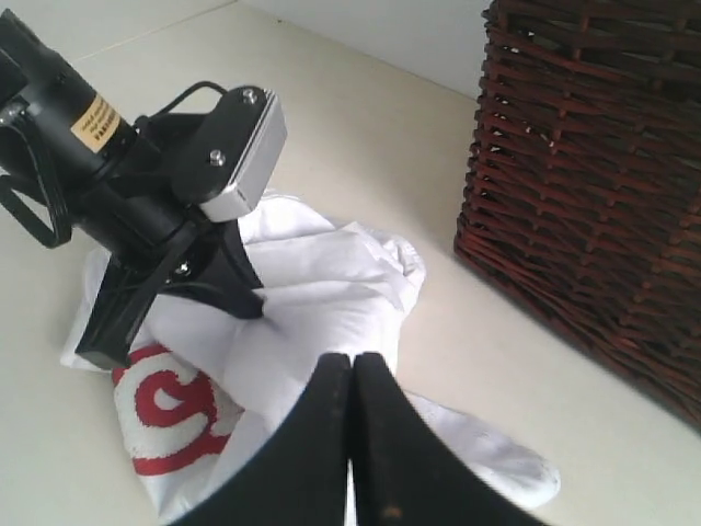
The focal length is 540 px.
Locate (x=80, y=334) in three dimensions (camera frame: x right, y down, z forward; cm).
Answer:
(-20.5, 7.2, 41.6)

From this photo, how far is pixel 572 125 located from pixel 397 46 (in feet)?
1.438

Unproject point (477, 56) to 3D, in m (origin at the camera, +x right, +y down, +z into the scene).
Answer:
(0.146, -0.209, 0.616)

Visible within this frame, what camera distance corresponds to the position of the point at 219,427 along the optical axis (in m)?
0.357

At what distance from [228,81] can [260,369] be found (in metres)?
0.473

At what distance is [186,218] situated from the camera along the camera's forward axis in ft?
0.914

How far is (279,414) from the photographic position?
0.986 ft

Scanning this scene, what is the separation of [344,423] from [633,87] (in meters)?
0.248

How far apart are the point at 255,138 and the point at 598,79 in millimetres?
176

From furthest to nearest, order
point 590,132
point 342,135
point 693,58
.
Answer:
point 342,135 → point 590,132 → point 693,58

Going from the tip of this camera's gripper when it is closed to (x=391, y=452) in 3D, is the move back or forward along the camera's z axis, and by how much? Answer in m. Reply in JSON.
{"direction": "back", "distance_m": 0.042}

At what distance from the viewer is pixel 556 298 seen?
385mm

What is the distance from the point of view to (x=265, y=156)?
0.269 m

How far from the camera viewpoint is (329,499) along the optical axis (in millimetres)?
66

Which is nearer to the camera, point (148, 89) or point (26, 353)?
point (26, 353)

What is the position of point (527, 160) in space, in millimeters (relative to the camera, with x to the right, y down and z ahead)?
(113, -51, 343)

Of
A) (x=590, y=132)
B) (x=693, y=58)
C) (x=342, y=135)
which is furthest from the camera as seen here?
(x=342, y=135)

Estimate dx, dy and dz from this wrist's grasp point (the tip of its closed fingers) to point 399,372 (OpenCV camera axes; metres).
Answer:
(0.037, 0.062, 0.265)

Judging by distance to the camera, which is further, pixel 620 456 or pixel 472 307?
pixel 472 307

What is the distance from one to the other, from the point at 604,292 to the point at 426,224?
0.180 m

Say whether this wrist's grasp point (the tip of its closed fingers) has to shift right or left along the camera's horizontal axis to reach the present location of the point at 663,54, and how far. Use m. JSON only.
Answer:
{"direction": "right", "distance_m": 0.143}

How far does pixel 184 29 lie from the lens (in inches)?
31.70

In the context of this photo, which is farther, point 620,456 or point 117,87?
point 117,87

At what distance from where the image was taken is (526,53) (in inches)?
12.08

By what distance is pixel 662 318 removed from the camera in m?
0.325

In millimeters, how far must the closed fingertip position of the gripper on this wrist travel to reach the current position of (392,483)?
51

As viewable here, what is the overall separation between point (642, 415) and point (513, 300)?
0.380ft
